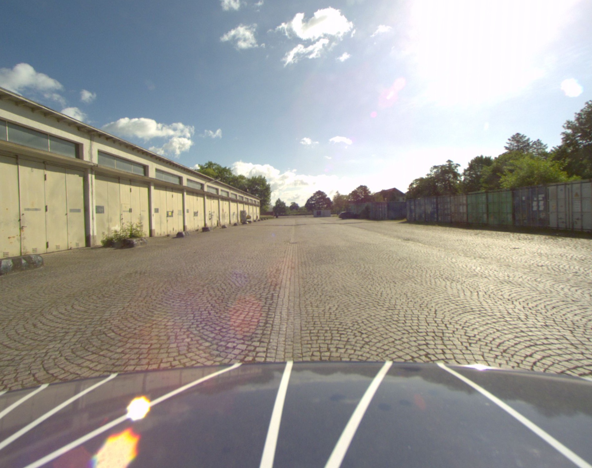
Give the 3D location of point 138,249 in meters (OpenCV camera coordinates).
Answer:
(-7.30, 0.71, 13.44)

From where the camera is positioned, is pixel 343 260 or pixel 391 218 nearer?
pixel 343 260

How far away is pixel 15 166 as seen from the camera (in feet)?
32.8

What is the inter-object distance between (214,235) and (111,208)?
7.91 metres

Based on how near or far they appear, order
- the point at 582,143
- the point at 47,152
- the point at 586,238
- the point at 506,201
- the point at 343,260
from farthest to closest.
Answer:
the point at 582,143, the point at 506,201, the point at 586,238, the point at 47,152, the point at 343,260

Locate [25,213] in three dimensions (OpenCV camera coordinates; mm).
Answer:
(-9867, -760, 10452)

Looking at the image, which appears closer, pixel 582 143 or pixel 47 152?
pixel 47 152

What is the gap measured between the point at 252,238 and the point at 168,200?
320 inches

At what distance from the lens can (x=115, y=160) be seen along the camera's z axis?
1580 cm

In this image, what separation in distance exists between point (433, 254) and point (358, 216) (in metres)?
46.3

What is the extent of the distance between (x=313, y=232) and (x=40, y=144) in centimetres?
1824

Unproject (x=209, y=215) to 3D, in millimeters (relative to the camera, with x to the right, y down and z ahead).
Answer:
(-9803, -2187, 32720)

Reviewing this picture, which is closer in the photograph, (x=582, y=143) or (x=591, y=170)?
(x=591, y=170)

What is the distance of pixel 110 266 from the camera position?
9.60m

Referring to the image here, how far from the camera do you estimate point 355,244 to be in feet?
49.4

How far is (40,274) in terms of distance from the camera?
8208mm

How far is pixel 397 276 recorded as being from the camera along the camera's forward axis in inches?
302

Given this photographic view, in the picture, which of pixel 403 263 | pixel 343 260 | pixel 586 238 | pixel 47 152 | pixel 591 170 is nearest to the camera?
pixel 403 263

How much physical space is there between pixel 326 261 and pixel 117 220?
488 inches

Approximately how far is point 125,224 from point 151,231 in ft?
9.62

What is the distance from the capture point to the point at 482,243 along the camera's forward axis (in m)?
13.8

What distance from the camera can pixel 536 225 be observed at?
1742 cm

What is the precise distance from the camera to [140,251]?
13.1 m
